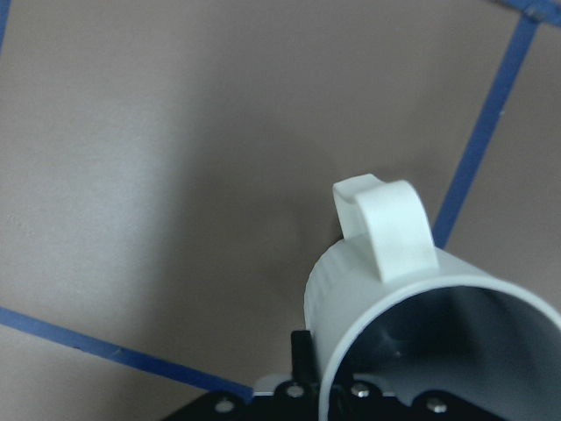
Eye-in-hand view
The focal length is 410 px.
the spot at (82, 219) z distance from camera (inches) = 8.2
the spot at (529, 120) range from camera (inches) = 7.7
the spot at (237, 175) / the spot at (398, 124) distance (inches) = 3.2
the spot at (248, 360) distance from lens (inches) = 8.6
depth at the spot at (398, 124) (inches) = 7.7
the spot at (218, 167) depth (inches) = 8.0
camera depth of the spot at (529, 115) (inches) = 7.6
